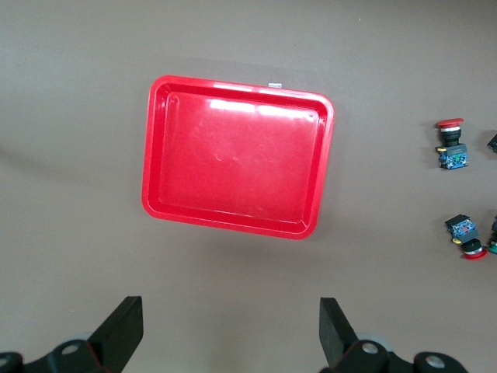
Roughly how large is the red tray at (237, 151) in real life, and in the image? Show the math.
Real size ≈ 33.1 cm
Edge pixels: (146, 143), (325, 169)
Apparent size = √((325 - 146)² + (169 - 143)²) = 181 px
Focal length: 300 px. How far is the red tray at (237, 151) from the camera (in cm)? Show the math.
Distance = focal length × real size / apparent size = 300 × 33.1 / 181 = 54.9 cm
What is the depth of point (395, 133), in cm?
54.0
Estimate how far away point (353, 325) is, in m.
0.605
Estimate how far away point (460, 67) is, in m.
0.513
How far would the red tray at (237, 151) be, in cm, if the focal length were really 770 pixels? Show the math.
Distance = focal length × real size / apparent size = 770 × 33.1 / 181 = 140.8 cm
